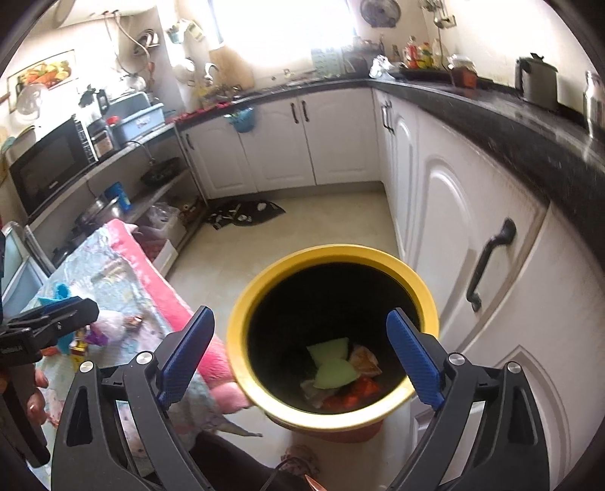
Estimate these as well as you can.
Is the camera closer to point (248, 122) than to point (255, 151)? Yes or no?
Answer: yes
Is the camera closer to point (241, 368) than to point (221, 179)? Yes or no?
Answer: yes
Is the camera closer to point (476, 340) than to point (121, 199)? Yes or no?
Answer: yes
